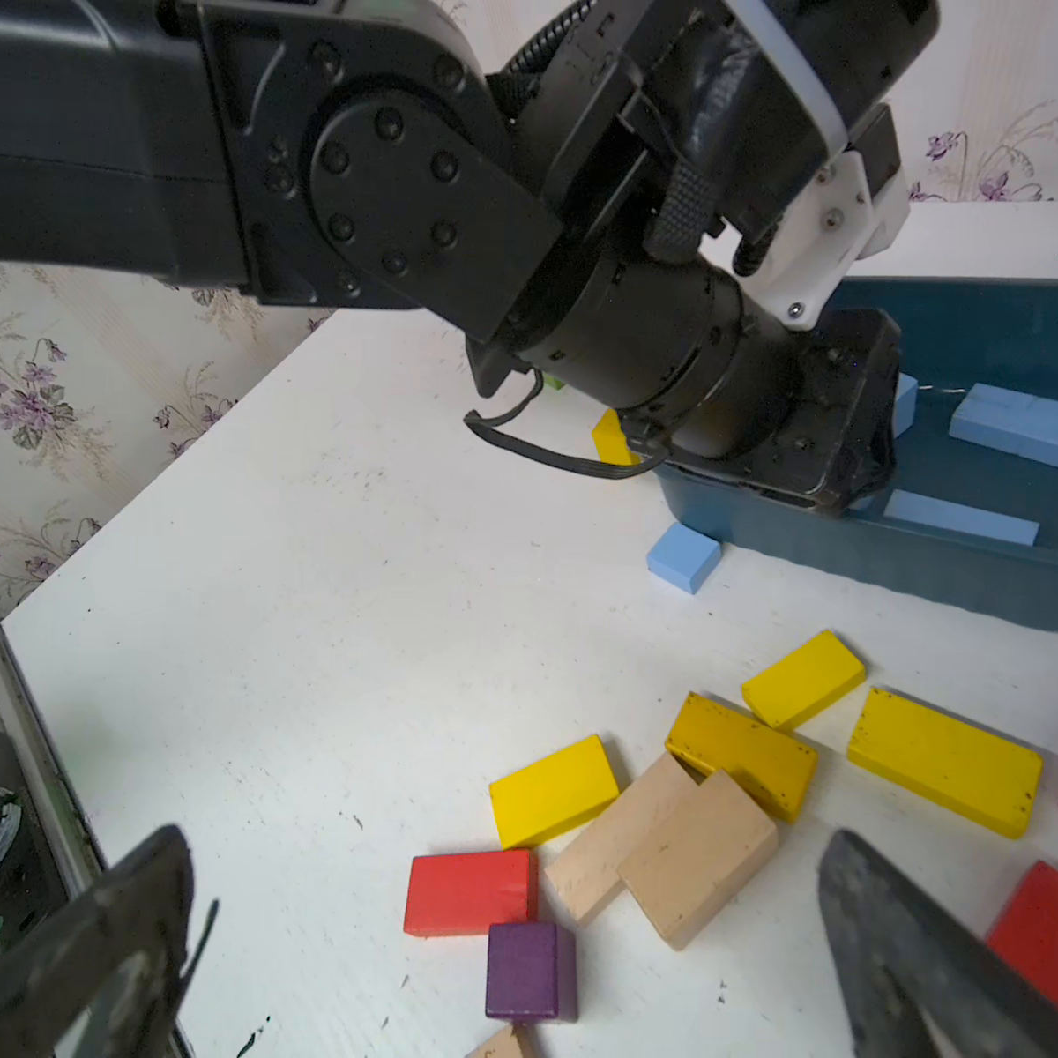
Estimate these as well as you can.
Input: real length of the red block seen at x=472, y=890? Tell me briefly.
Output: Roughly 62 millimeters.
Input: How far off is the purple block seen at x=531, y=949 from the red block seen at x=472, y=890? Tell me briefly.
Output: Roughly 42 millimeters in a straight line.
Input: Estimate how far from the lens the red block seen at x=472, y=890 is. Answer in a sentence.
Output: That's 270 millimeters.
